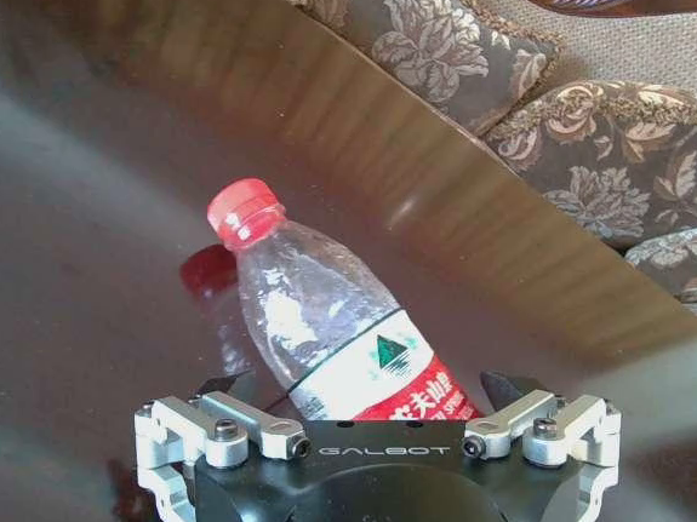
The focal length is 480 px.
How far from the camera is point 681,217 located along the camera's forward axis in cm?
132.7

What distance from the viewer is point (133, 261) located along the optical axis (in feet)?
0.723

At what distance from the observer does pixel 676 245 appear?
1266 millimetres

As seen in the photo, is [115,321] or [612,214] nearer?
[115,321]

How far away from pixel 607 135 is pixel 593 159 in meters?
0.069

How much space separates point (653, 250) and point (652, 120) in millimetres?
341

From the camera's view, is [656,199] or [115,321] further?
[656,199]

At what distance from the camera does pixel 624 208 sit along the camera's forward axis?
1.341m

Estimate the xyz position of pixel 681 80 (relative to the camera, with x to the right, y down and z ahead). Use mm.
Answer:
(911, -494, 1312)

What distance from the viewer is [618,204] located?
1337 mm

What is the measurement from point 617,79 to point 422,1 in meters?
0.604

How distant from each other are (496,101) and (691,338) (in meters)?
1.061

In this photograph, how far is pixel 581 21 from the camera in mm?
1359

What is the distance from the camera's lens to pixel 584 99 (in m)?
1.244

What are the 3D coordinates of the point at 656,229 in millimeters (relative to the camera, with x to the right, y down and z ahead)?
(872, -89, 1352)

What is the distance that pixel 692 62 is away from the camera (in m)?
1.305

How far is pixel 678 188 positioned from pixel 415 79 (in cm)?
77.5

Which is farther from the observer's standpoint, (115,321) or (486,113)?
(486,113)

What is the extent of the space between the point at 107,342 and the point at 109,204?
7.1cm

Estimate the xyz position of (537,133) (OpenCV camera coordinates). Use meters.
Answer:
(0.509, -0.343, 1.291)

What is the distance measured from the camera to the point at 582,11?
1353 millimetres
